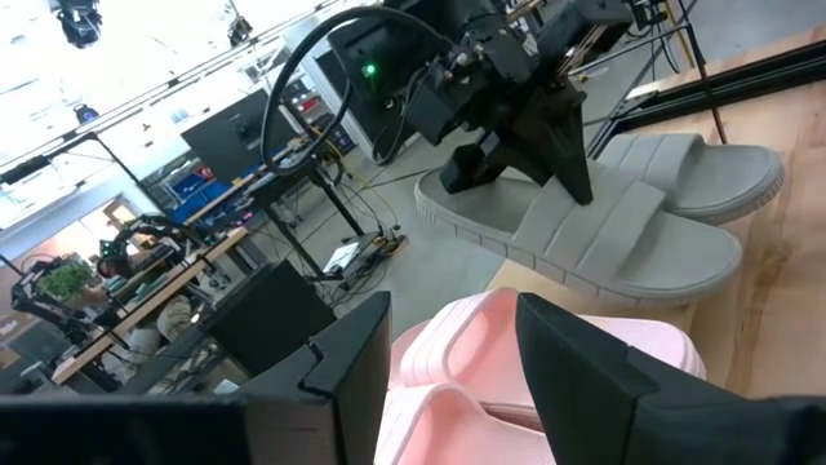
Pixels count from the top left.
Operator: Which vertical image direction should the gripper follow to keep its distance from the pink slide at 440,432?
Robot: up
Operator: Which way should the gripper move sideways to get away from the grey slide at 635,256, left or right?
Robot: left
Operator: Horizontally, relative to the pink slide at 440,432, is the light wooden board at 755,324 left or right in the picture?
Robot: right
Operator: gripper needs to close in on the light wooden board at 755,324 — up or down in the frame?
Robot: down
